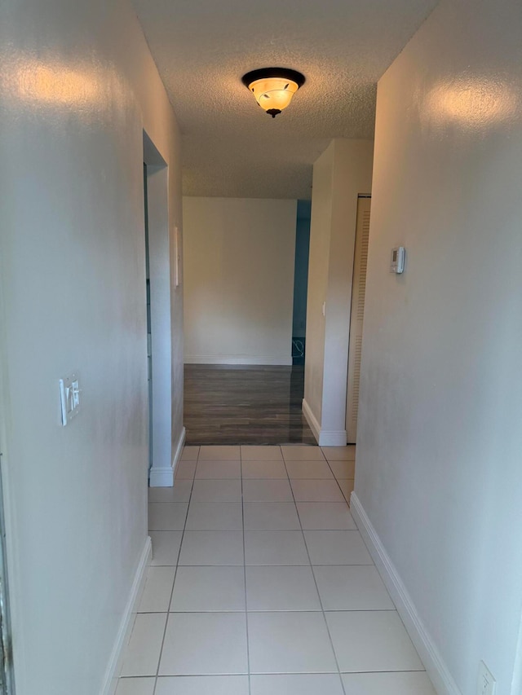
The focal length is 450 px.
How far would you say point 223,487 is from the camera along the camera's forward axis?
297 cm

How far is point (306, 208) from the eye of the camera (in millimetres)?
7582

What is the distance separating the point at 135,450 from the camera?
6.25 ft

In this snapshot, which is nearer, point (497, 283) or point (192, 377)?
point (497, 283)

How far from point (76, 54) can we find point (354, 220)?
269 centimetres

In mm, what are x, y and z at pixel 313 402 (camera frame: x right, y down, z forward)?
(496, 515, 4230)

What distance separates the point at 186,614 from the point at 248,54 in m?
2.46

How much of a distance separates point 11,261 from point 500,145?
1.25 metres

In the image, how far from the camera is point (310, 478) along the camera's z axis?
316cm

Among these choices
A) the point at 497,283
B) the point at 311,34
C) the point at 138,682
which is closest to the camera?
the point at 497,283

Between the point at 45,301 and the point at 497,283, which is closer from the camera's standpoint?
the point at 45,301

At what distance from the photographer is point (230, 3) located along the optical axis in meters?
1.67

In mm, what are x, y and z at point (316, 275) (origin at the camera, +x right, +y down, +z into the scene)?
(512, -667, 4172)

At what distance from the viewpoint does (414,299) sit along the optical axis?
5.97 feet

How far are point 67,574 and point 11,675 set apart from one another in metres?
0.28

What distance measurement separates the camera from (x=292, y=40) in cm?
191

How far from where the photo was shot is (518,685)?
1.12m

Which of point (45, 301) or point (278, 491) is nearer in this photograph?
point (45, 301)

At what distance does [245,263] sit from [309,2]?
4974mm

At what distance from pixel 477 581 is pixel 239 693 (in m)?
0.87

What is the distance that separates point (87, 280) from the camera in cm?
122

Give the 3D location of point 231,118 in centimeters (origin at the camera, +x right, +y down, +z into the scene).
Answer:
(-19, -147, 288)

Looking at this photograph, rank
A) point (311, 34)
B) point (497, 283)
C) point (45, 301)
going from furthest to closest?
1. point (311, 34)
2. point (497, 283)
3. point (45, 301)
